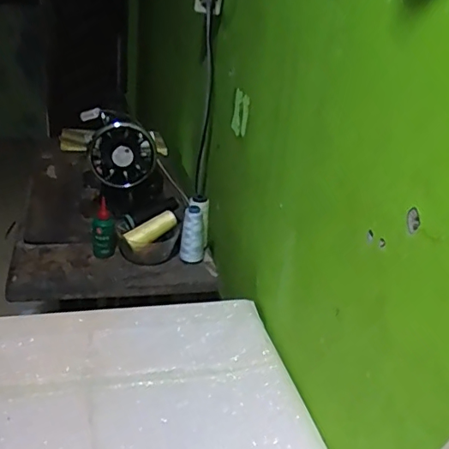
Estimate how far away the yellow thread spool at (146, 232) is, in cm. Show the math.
Endpoints: (128, 244), (175, 217)
Physical span ≈ 10.9 cm
Apparent span = √((175 - 128)² + (244 - 217)²) = 54 px
Focal length ≈ 530 px
Depth = focal length · physical span / apparent span = 530 · 10.9 / 54 = 107.0 cm
